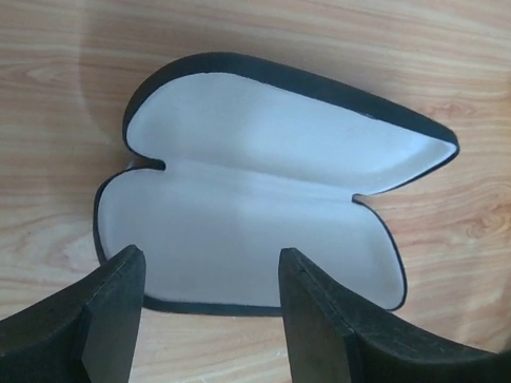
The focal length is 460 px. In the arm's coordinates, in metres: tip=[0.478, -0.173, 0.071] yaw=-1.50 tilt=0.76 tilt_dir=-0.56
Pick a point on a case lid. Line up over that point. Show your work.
Case lid: pixel (264, 141)
Where the gripper would land: (170, 221)
Offset right in the image ≈ 0.044 m
Offset up in the image ≈ 0.027 m
Image right, in the arm's axes = (cos(yaw), sin(yaw)) = (cos(-1.50), sin(-1.50)) = (0.071, -0.997)
Image up, in the arm's axes = (-sin(yaw), cos(yaw)) = (0.997, 0.071)
Move = offset right * image right + offset up * image up = 0.044 * (0.071, -0.997) + 0.027 * (0.997, 0.071) = (0.030, -0.042) m
New position = tip + move = (0.478, -0.173) + (0.030, -0.042) = (0.508, -0.215) m
Length of the move = sqrt(0.030^2 + (-0.042)^2) = 0.052 m
Lined up already (within 0.02 m)? 0.052 >= 0.02, so no
